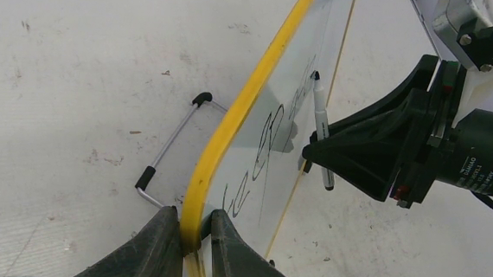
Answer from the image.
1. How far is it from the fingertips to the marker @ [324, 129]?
The separation between the fingertips and the marker @ [324, 129] measures 8.5 inches.
